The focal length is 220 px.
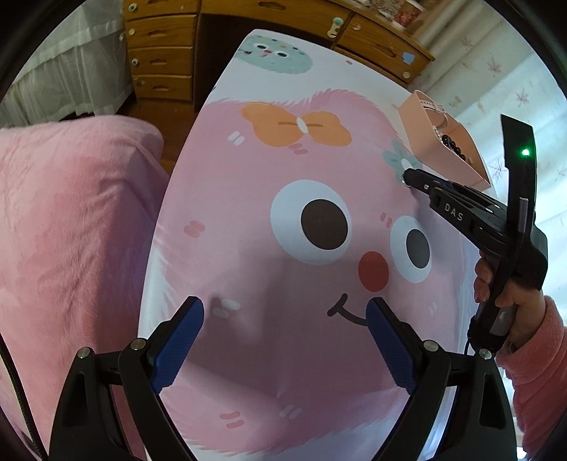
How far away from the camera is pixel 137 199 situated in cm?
34.5

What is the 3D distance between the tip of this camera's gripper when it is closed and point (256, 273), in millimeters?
26

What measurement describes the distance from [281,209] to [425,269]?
0.163 meters

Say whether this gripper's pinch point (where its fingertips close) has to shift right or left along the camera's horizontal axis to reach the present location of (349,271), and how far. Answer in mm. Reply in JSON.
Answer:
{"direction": "right", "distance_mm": 53}

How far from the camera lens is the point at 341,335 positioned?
0.493 feet

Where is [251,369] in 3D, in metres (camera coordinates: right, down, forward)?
(-0.020, 0.086, 0.127)

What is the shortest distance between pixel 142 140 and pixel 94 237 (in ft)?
0.655

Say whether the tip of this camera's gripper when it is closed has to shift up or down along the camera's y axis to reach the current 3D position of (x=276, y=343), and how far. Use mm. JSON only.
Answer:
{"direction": "down", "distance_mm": 35}

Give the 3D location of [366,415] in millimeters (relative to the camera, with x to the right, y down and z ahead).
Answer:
(75, 155, 137)

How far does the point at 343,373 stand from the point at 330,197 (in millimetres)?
143

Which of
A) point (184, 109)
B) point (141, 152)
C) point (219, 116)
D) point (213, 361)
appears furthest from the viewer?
point (184, 109)

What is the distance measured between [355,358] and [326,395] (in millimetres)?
38

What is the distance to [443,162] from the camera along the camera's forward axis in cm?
22.7

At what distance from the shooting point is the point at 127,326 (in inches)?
11.89

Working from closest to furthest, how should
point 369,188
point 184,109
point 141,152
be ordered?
point 369,188 → point 141,152 → point 184,109

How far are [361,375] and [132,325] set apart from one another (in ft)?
1.279

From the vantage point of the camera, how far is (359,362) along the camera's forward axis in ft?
0.485

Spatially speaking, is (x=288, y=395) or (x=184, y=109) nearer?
(x=288, y=395)

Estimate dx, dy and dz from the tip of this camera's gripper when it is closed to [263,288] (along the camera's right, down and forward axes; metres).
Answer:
(-0.012, -0.003, 0.013)

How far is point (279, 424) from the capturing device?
4.69 inches

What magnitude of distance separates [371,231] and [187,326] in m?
0.161

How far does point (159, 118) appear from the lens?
83.1 cm

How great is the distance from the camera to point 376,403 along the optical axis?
5.59 inches

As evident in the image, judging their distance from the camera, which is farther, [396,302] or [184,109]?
[184,109]

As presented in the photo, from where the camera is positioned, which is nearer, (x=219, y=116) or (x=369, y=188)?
(x=219, y=116)

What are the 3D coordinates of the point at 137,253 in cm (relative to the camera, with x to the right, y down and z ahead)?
(-27.8, 2.4, 35.3)

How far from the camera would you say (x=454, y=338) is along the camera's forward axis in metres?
0.187
